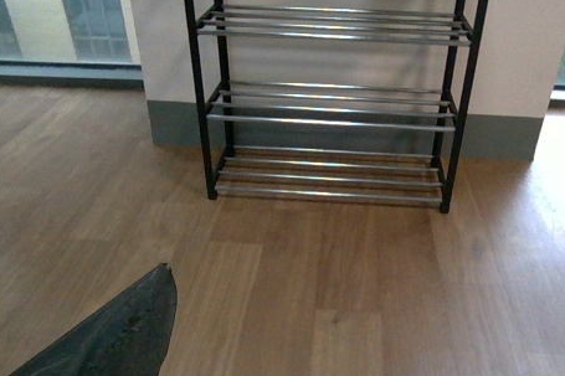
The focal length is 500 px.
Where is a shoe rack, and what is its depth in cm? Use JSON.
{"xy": [263, 171], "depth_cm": 111.5}
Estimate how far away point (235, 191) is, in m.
1.045
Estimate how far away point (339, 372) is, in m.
0.671
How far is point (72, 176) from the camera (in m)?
1.104
